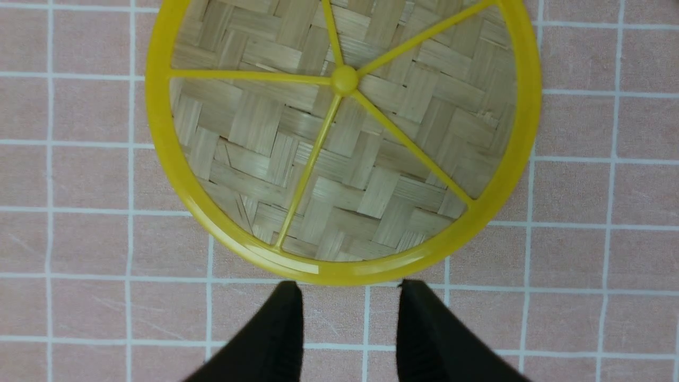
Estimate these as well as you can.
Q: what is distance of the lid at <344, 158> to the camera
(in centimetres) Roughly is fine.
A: roughly 25 centimetres
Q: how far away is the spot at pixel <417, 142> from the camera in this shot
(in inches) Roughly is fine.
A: roughly 10 inches
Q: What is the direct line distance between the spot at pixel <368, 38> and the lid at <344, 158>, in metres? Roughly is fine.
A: roughly 0.06 metres
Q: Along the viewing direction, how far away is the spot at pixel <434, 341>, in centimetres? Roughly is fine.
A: roughly 9 centimetres
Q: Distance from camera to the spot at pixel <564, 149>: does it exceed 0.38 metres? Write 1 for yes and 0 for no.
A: 0
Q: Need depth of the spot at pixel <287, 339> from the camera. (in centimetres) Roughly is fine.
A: roughly 9 centimetres
